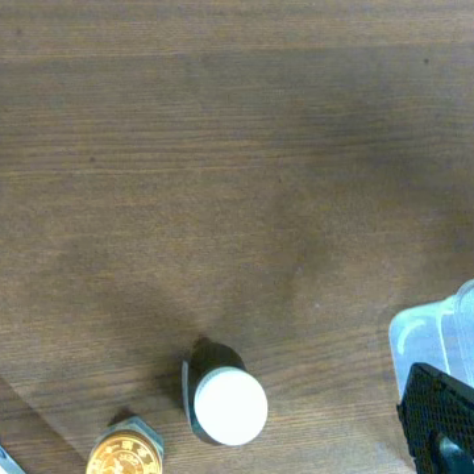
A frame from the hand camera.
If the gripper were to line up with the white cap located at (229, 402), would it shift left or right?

Pretty sure it's right.

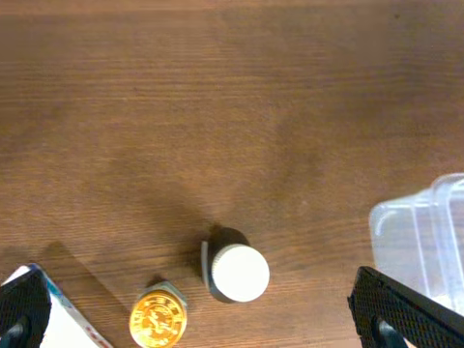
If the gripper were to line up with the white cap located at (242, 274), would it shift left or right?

Pretty sure it's right.

